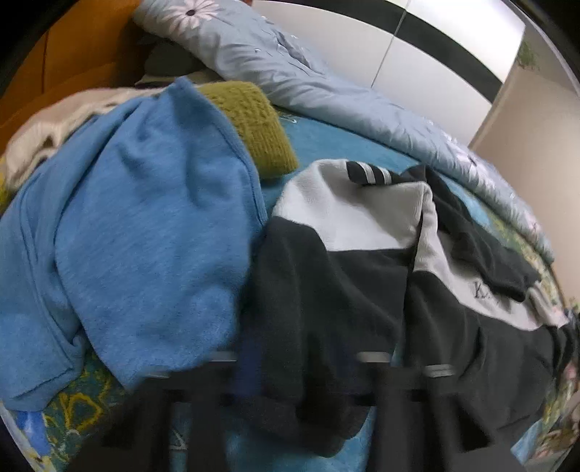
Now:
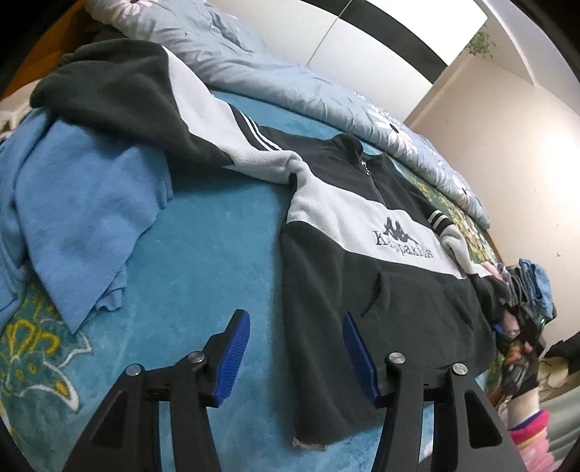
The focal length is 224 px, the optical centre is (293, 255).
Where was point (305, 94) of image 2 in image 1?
[389, 124]
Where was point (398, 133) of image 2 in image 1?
[476, 166]
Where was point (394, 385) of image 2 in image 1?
on the gripper
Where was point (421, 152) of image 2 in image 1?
[497, 186]
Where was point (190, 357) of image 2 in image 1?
on the gripper
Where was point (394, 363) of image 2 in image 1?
on the gripper
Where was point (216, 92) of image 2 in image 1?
[298, 117]
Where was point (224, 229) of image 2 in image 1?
hidden
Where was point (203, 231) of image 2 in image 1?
hidden
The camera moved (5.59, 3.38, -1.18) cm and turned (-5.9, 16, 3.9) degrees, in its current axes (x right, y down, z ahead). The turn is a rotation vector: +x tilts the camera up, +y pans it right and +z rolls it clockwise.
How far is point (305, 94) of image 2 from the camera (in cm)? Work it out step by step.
Match in image 1: (389, 124)
Lens distortion: too large to triangulate
Depth by eye ≈ 46.3 cm
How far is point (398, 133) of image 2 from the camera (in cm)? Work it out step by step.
Match in image 1: (476, 166)
Lens distortion: too large to triangulate
Depth by eye ≈ 59.4 cm
